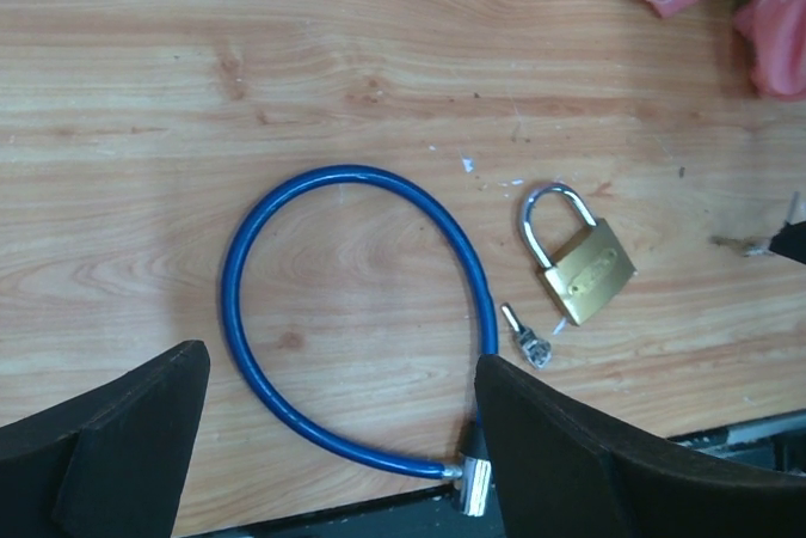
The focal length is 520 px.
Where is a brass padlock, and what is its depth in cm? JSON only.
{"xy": [591, 269], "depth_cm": 37.4}
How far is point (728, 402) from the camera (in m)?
0.436
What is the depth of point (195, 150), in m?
0.312
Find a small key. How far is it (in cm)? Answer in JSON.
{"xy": [535, 347], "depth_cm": 37.4}
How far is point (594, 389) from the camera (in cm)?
39.8
